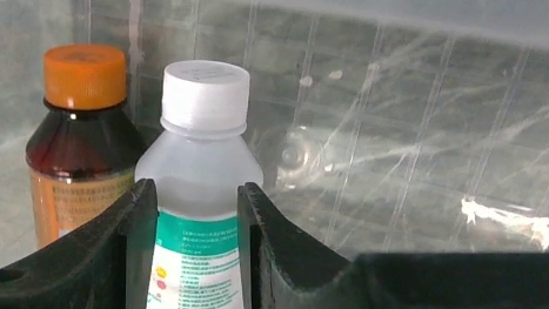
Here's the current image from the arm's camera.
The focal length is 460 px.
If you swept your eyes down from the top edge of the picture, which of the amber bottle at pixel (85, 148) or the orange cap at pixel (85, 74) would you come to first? the orange cap
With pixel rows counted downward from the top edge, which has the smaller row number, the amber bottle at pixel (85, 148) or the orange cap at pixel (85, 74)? the orange cap
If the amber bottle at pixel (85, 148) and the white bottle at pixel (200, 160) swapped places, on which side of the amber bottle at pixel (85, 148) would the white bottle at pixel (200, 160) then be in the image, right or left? left
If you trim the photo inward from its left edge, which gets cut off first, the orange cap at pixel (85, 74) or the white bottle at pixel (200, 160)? the orange cap
